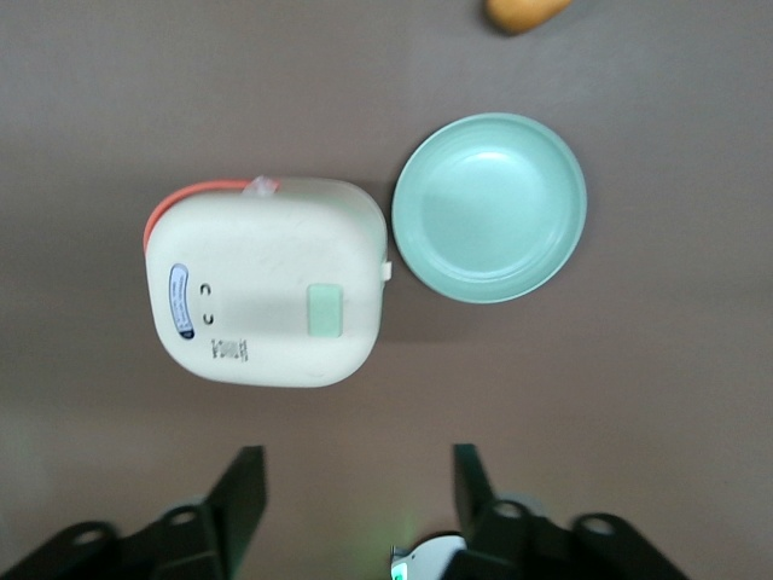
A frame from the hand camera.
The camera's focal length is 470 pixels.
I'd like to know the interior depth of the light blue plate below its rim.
1.7 cm.

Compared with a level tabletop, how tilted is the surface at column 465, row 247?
2°.

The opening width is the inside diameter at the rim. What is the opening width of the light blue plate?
18.9 cm.

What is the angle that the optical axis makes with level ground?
70°.

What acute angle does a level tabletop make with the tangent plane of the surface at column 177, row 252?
5°.

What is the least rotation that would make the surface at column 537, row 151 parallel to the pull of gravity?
67°.

